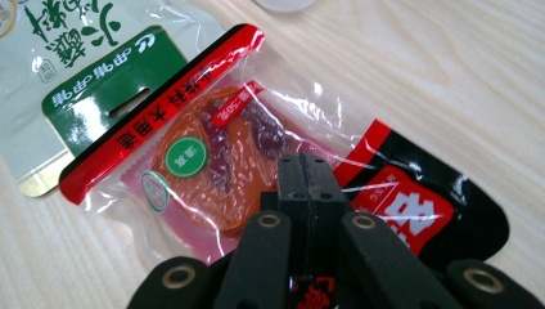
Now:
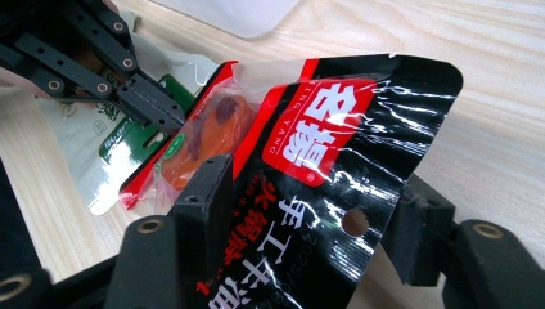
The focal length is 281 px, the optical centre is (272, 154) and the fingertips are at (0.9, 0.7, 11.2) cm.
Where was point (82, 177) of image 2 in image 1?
[13, 136]
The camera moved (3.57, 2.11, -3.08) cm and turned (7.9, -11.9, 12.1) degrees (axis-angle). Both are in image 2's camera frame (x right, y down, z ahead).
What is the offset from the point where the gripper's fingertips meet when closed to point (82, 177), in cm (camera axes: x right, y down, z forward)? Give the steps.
In image 1: (13, 136)
Lens distortion: small
Corrected for the turn = (13, 136) rotated by (-7.9, 11.9, -12.1) degrees = (108, 216)
Disparity in y = 216 − 177 = 39 px
Pixels from centre = 216 − 154 = 62 px
Depth = (focal length × move down − pixels from centre × move ahead) ÷ disparity = (281 × 2.11 − 62 × (-3.08)) ÷ 39 = (592.91 − (-190.96)) ÷ 39 = 783.87 ÷ 39 = 20.1 cm
Right of the camera = (x − centre x) × depth ÷ focal length = (82 − 272) × 20.1 ÷ 281 = -13.6 cm
Down from the camera = (y − centre y) × depth ÷ focal length = (177 − 154) × 20.1 ÷ 281 = 1.6 cm
From the fingertips = (right, down, depth) − fingertips = (-13.6, 1.6, 20.1) − (0.9, 0.7, 11.2) = (-14.5, 0.9, 8.9) cm
Would the fingertips close on that exact spot? no
